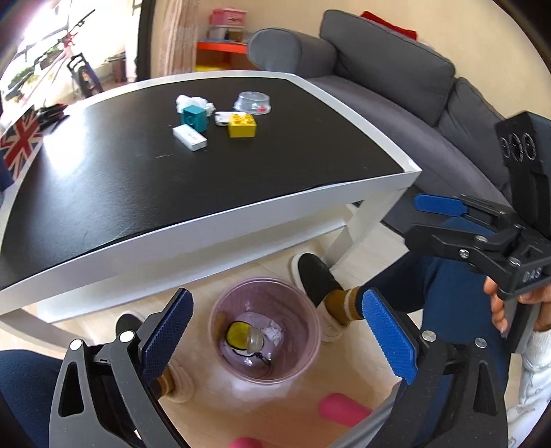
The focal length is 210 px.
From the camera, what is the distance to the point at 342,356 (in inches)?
21.09

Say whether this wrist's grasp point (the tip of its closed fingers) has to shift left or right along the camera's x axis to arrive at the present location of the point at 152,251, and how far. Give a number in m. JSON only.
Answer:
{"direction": "left", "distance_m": 0.113}

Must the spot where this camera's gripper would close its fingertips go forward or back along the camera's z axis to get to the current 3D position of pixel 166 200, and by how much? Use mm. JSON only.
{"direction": "forward", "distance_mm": 44}

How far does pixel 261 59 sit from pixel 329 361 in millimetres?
1037

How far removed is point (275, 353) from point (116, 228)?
0.497 meters

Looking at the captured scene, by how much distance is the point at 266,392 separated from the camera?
44.2cm

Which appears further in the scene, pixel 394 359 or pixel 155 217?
pixel 155 217

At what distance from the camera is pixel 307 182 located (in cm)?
22.7

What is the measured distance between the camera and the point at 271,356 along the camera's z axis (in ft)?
1.614

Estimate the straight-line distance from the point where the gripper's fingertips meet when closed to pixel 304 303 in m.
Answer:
0.306

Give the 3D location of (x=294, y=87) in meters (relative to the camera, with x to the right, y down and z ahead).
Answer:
(0.044, -0.384, 0.459)

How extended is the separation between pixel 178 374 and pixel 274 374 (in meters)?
0.237

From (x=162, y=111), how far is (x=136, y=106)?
0.270 feet

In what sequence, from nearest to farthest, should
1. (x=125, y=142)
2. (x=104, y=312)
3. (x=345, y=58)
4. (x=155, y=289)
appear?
(x=125, y=142)
(x=155, y=289)
(x=104, y=312)
(x=345, y=58)

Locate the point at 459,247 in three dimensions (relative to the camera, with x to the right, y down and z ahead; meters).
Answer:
(0.097, 0.007, 0.082)

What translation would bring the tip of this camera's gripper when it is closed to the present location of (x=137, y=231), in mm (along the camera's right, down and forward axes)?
(-118, -37, 19)

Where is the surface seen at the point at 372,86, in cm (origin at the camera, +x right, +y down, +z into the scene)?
(50.6, -79.0, 84.8)

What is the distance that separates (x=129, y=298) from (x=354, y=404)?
57.2cm

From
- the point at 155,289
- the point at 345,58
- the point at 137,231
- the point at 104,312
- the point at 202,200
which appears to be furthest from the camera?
the point at 345,58

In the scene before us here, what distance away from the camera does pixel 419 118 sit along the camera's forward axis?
842 millimetres

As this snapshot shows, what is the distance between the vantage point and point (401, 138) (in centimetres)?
56.2

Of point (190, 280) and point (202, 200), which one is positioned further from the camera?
point (190, 280)

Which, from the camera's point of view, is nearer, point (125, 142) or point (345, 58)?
point (125, 142)

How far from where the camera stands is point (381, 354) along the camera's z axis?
55.6 cm

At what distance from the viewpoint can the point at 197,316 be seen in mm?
524

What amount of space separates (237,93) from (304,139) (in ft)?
0.681

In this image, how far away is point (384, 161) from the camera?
31.5cm
